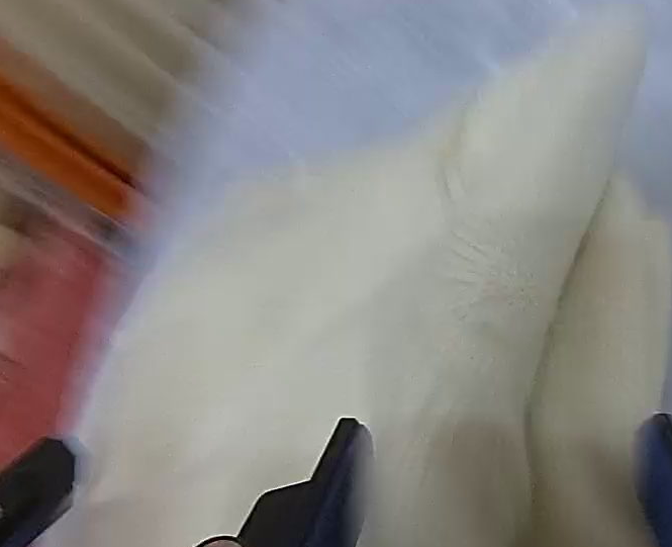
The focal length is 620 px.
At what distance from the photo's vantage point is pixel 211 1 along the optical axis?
68.52 inches

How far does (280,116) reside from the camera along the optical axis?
0.53 m

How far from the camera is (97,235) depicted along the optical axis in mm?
1450

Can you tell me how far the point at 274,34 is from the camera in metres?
0.66

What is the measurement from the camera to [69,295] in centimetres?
140.5

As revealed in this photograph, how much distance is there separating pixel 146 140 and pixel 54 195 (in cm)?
27.1

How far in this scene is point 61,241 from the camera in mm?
1420

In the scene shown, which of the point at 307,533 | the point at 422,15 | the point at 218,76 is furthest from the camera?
the point at 218,76

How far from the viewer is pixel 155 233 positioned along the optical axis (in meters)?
0.62

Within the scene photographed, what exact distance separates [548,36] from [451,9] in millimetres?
114

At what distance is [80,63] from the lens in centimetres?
142.6

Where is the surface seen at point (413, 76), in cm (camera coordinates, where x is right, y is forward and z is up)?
(4.9, 41.6, 13.5)

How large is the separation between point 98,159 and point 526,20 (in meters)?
1.19

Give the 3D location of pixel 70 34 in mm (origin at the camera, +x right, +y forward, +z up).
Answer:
(-702, 1404, 578)

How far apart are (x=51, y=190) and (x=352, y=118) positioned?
3.817 feet

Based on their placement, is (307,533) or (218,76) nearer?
(307,533)

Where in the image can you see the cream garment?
(398, 287)
